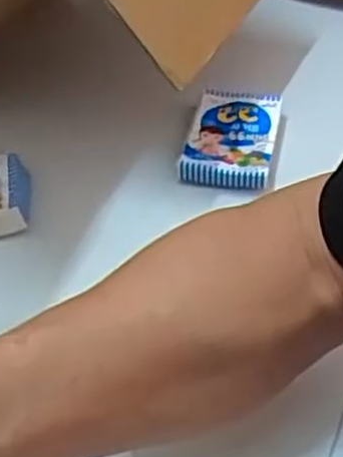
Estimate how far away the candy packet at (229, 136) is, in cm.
60.4
